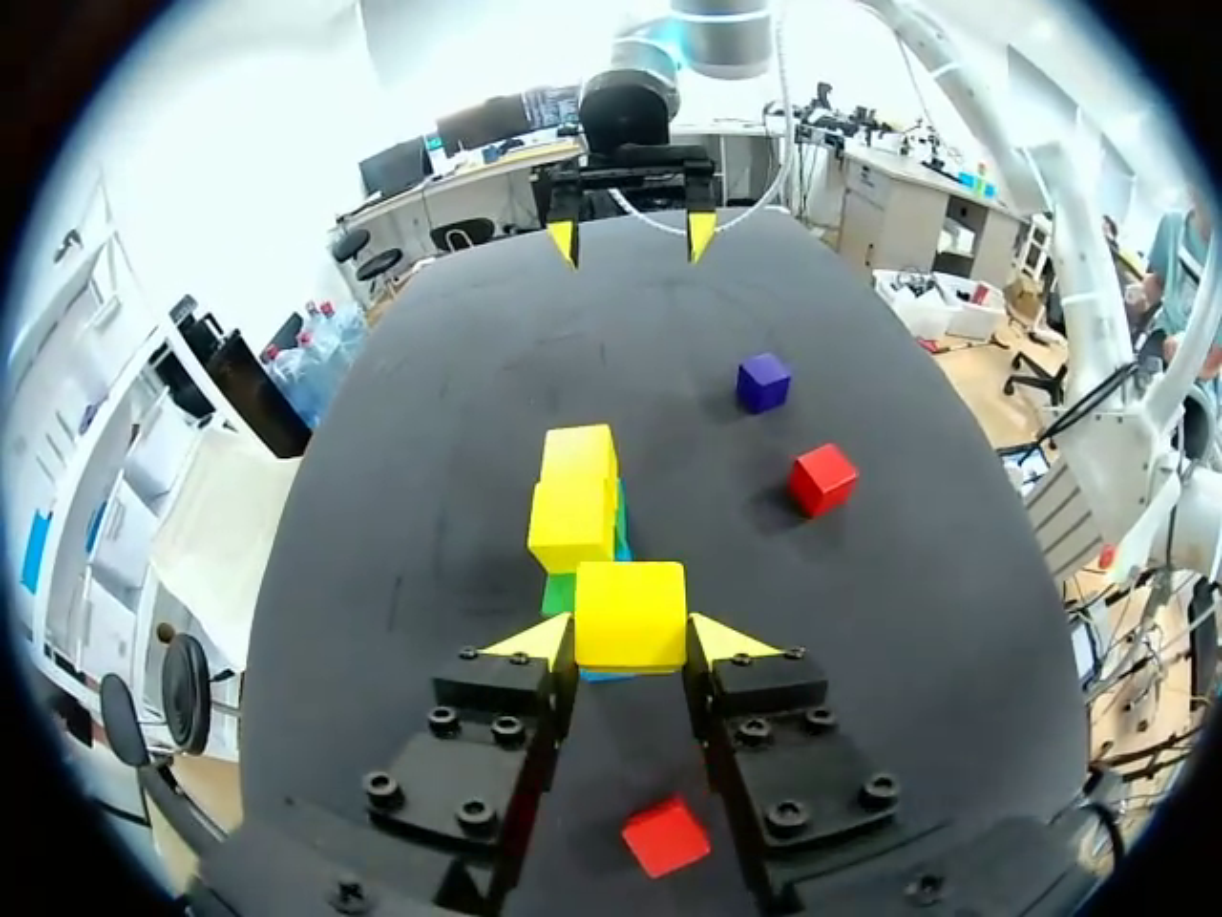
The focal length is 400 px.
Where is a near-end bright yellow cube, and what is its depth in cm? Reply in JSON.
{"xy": [575, 449], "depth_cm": 17.9}
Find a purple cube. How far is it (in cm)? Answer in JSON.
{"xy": [760, 373], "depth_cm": 28.3}
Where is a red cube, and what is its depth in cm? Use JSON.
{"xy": [821, 478], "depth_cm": 22.3}
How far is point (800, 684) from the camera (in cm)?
6.6
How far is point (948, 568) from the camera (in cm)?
20.2
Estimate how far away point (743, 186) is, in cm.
226.7
